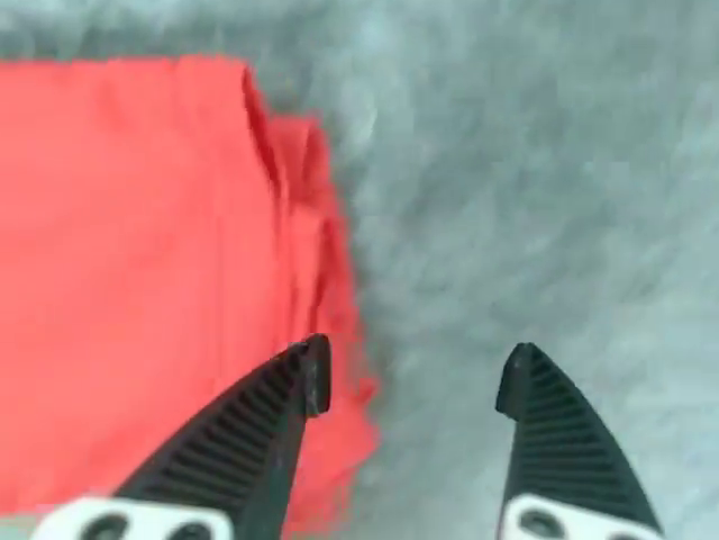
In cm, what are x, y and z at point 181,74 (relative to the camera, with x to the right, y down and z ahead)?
(-4.7, -5.2, 14.1)

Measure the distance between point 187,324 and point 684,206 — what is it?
16.1 centimetres

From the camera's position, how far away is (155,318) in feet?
0.52

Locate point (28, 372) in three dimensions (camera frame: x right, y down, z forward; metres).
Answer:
(-0.104, 0.035, 0.164)

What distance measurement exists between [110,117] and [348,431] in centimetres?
12.5

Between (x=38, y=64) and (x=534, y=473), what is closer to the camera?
(x=534, y=473)

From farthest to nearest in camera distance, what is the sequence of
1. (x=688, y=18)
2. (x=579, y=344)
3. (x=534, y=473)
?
(x=579, y=344), (x=688, y=18), (x=534, y=473)

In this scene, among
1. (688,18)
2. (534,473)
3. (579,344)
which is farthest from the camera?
(579,344)

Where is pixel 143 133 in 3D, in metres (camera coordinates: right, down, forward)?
(-0.060, -0.038, 0.146)

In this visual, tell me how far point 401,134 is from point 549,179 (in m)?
0.05

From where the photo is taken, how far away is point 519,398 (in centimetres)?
10.6

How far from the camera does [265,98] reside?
0.493ft

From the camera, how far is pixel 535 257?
0.17 m

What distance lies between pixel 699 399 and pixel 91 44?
0.24 metres

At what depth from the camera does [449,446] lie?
0.654 feet

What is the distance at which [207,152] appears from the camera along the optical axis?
14.7 centimetres

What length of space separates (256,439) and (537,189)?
0.11m

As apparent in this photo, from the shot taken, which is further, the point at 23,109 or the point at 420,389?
the point at 420,389

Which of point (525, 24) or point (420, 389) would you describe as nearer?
point (525, 24)

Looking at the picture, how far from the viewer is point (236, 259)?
15.5 cm

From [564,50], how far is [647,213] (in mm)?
59

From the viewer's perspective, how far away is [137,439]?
0.16 m

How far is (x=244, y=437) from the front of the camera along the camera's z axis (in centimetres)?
9.6
